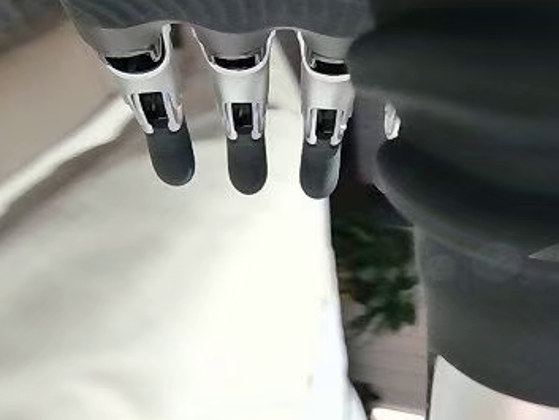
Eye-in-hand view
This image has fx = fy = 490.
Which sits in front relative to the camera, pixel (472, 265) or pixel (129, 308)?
pixel (472, 265)
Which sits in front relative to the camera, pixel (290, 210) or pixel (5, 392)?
pixel (5, 392)
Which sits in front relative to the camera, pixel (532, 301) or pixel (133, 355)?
pixel (532, 301)
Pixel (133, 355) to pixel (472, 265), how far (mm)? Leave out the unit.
357
